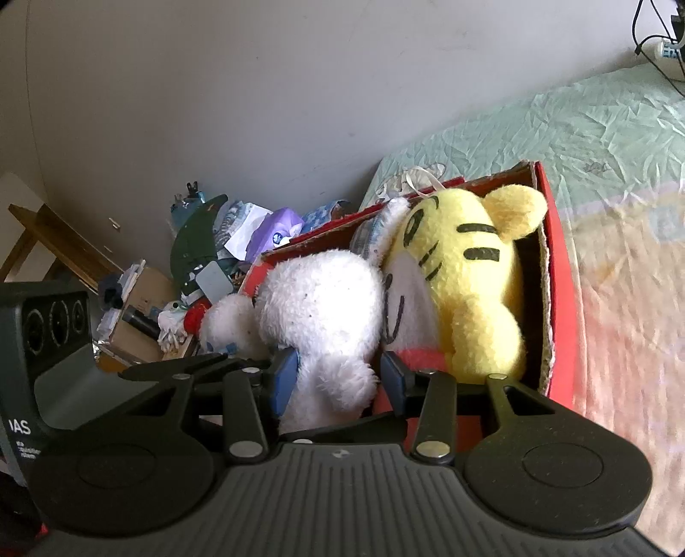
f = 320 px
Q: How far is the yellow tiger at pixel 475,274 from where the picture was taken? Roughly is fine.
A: 121 mm
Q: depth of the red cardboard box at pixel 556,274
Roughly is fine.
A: 112 mm
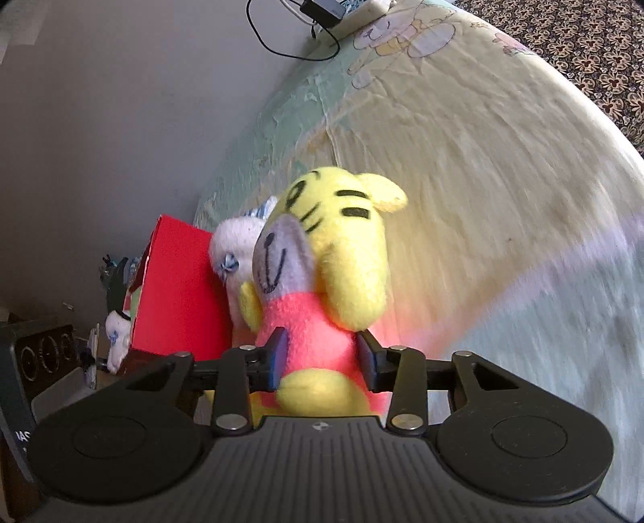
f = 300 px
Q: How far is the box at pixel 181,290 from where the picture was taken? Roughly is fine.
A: 337 mm
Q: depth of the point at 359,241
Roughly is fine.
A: 126 mm
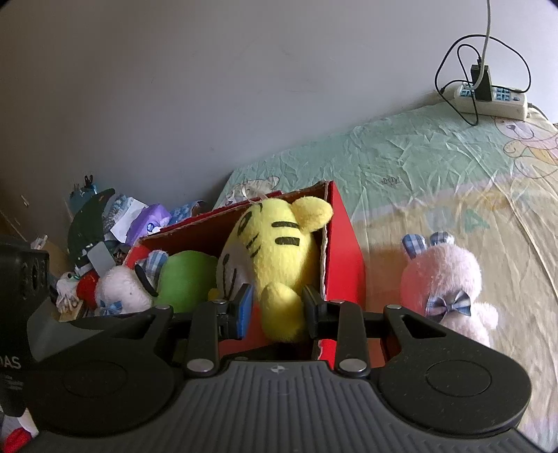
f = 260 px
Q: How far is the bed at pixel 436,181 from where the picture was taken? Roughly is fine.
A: 324 mm
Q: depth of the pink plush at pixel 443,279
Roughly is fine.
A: 170 mm
